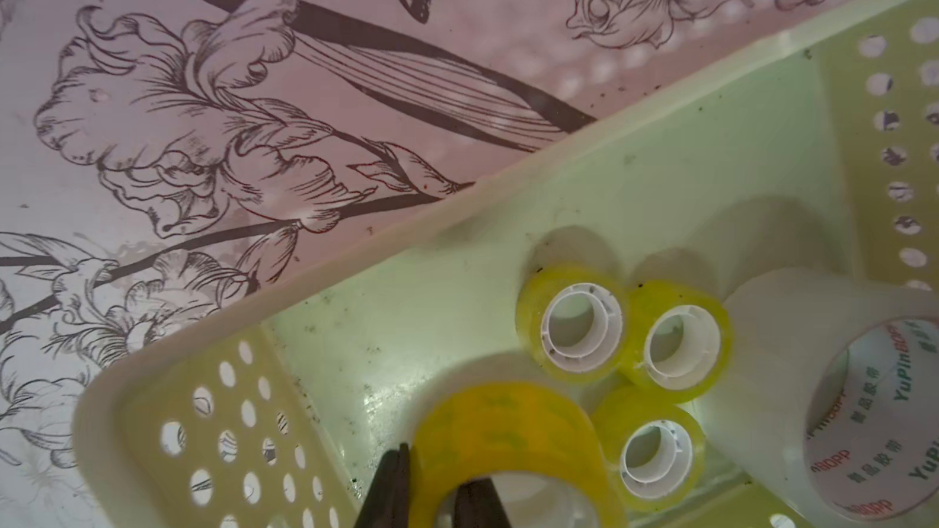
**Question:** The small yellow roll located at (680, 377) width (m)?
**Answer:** 0.04 m

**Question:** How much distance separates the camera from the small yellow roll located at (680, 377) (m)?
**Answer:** 0.17 m

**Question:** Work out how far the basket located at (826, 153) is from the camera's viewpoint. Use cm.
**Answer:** 18 cm

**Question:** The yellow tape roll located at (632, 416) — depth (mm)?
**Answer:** 175 mm

